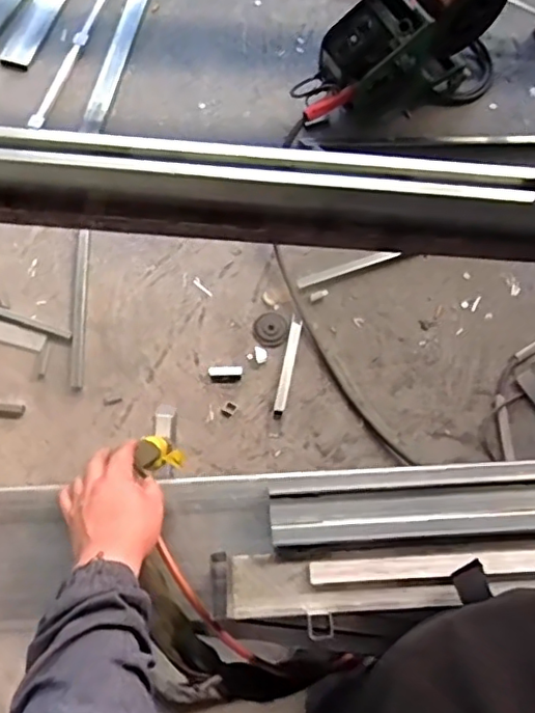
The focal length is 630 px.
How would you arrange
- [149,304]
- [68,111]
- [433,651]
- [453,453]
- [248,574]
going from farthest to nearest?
[68,111] > [149,304] > [453,453] > [248,574] > [433,651]

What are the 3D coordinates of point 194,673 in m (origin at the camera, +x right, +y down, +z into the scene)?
(-0.074, 0.318, 0.655)

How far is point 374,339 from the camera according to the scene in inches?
65.60

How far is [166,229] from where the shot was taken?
104.6 cm

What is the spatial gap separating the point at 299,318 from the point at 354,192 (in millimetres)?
748

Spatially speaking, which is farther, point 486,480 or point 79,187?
point 79,187

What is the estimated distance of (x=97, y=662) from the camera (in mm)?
470

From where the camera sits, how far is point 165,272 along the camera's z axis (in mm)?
1721

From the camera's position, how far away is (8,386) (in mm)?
1627

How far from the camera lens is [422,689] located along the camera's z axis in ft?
1.226

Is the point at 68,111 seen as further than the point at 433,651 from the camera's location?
Yes

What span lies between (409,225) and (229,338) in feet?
2.564

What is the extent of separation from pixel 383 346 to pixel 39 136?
3.287 ft

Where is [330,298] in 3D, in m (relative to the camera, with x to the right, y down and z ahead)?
(0.166, -0.154, 1.670)

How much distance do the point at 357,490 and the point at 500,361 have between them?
1.098 metres

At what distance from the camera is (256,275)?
1718 millimetres

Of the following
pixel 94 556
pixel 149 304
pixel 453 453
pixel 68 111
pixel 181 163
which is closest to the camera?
pixel 94 556

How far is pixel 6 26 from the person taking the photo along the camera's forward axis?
2.008 metres

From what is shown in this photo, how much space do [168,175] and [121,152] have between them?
81 millimetres

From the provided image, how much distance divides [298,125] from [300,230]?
3.024 feet

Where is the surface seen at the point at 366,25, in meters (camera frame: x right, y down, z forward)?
(0.262, -0.875, 1.643)

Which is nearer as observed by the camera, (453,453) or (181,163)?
(181,163)

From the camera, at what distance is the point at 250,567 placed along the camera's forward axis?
0.662m
